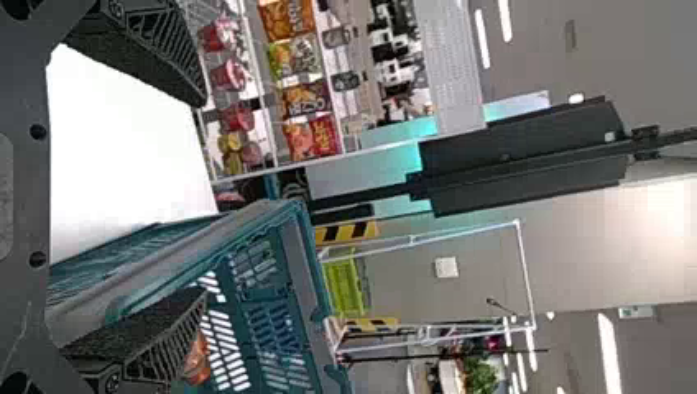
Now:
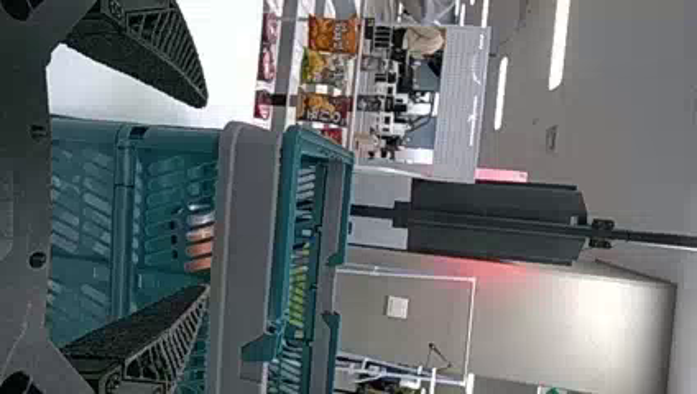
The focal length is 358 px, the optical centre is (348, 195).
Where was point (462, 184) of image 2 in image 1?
[473, 133]
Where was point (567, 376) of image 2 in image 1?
[647, 292]
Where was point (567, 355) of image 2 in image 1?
[641, 271]
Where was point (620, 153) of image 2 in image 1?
[655, 29]
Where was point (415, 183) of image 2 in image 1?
[422, 147]
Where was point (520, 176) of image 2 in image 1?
[540, 97]
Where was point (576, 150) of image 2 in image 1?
[601, 40]
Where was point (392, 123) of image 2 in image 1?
[398, 70]
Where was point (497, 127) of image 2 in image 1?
[507, 39]
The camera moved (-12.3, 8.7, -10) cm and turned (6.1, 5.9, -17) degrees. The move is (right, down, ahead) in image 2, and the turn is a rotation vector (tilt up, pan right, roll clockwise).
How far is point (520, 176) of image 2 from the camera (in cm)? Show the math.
In image 1: (540, 97)
Lens distortion: small
Without the rotation = (540, 97) rotated by (-6.1, -5.9, 17) degrees = (506, 191)
Shift in y = 191 - 176 = 15 px
Pixels from centre = 191 - 195 = -4 px
Depth = (focal length * move down - pixels from centre * move ahead) / shift = (358 * 8.7 - (-4) * (-10)) / 15 = (3114.6 - 40) / 15 = 3074.6 / 15 = 205.0 cm
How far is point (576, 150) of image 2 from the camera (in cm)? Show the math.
In image 1: (601, 40)
Lens distortion: small
Without the rotation = (601, 40) rotated by (-6.1, -5.9, 17) degrees = (569, 158)
Shift in y = 158 - 150 = 8 px, too small to triangulate
Depth ≈ 340.8 cm
